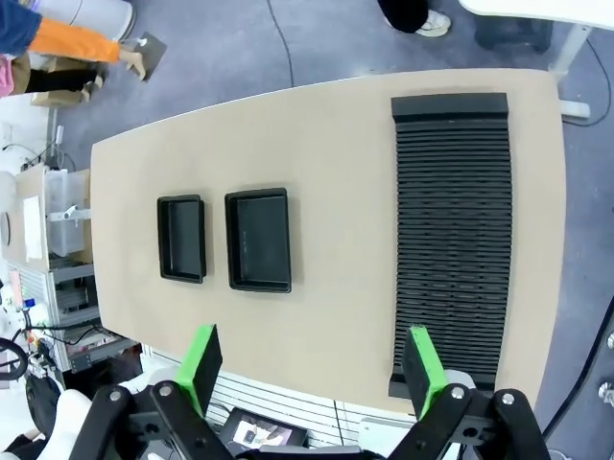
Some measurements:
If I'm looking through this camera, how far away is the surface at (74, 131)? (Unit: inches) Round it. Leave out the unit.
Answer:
98
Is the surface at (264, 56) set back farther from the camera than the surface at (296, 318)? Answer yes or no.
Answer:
yes
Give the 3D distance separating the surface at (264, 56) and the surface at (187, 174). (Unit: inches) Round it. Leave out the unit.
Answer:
47
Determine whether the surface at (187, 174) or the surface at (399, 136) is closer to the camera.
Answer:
surface at (399, 136)
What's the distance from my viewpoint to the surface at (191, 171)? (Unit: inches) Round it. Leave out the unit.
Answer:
29
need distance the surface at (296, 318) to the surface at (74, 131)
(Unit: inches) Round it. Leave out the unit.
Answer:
118
